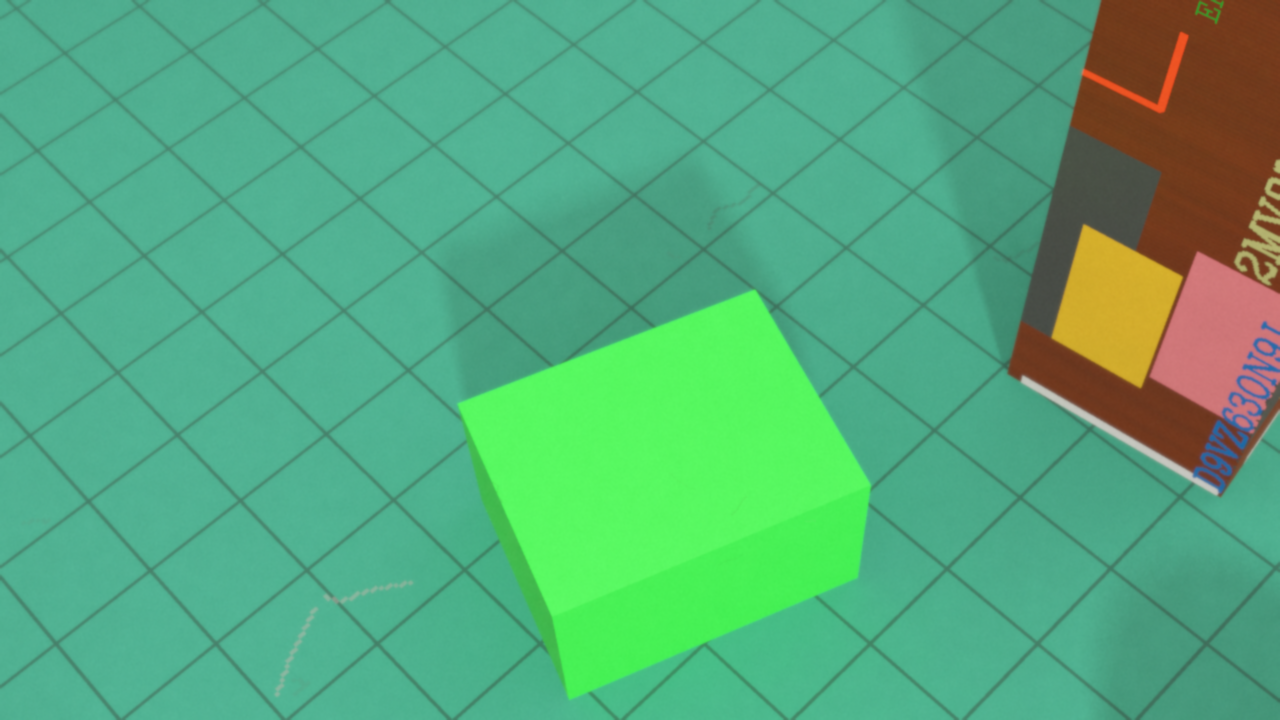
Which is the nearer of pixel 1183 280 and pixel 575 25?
pixel 1183 280

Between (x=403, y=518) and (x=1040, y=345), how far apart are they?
0.314 ft

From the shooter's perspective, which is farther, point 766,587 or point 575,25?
point 575,25

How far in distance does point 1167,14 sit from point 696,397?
3.02 inches

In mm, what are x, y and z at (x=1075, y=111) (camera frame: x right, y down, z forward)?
(53, -30, 205)

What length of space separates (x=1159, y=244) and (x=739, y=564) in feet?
0.219

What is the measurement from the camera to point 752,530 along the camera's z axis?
0.213 metres

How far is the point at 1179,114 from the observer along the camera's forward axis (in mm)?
195

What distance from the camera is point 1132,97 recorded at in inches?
7.78

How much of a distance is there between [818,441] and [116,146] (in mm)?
140

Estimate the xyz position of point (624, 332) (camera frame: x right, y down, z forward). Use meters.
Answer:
(-0.002, -0.004, 0.263)

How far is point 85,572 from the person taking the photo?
0.244 metres

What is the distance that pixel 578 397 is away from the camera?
22.5 centimetres

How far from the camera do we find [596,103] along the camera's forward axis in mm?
289

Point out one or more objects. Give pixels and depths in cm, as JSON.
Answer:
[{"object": "block", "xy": [666, 490], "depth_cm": 21.7}]

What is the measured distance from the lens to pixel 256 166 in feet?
0.935

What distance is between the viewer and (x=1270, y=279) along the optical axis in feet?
0.669

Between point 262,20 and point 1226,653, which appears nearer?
point 1226,653
